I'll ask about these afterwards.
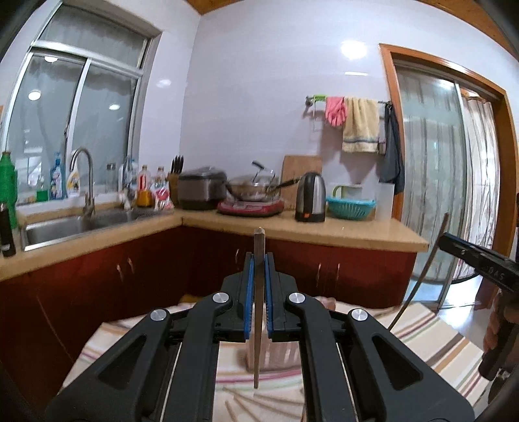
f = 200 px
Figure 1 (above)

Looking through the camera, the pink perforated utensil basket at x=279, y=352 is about 302 mm away.
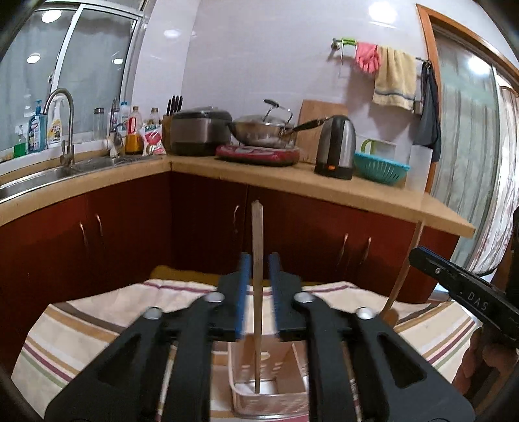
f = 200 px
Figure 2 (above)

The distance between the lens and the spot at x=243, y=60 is 1028 mm.
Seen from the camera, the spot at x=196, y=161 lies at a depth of 738 mm.
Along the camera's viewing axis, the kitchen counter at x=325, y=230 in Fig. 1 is 762 mm out.
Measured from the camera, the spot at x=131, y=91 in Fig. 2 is 910 mm away.
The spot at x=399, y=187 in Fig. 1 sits 969 mm from the camera.
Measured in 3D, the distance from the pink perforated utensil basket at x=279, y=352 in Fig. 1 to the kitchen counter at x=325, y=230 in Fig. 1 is 542 mm.
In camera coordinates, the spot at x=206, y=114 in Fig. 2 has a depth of 803 mm.
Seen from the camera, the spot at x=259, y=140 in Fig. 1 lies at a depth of 1358 mm.
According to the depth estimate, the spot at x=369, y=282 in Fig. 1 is 679 mm from the camera.
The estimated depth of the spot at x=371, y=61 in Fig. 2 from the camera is 664 mm.
